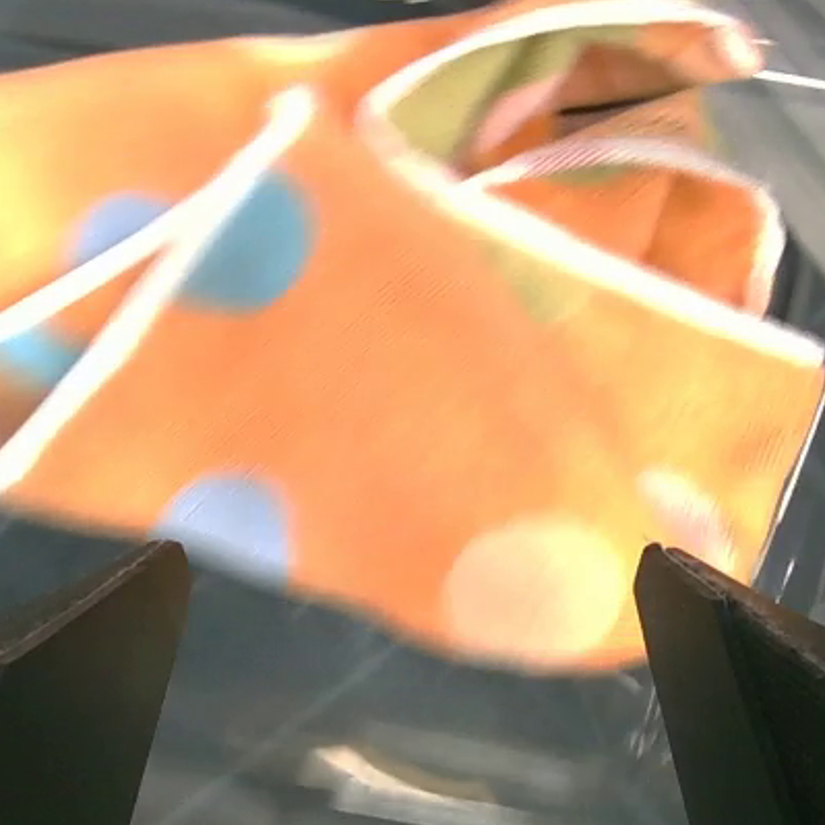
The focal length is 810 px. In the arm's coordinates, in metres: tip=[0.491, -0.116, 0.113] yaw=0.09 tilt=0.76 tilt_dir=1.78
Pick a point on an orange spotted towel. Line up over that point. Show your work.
Orange spotted towel: at (375, 315)
Where the gripper would land: (436, 514)
Offset right in the picture ≈ -0.015 m
Offset up in the picture ≈ 0.050 m
Picture right, in the arm's axes = (cos(yaw), sin(yaw)) = (cos(0.09), sin(0.09)) = (0.996, 0.090)
Picture up, in the arm's axes = (-sin(yaw), cos(yaw)) = (-0.090, 0.996)
Move = offset right * picture right + offset up * picture up = -0.015 * (0.996, 0.090) + 0.050 * (-0.090, 0.996) = (-0.019, 0.048) m
New position = tip + move = (0.491, -0.116) + (-0.019, 0.048) = (0.472, -0.068) m
Distance to move = sqrt((-0.019)^2 + 0.048^2) = 0.052 m
Lined up to begin with (within 0.02 m)? 0.052 >= 0.02, so no
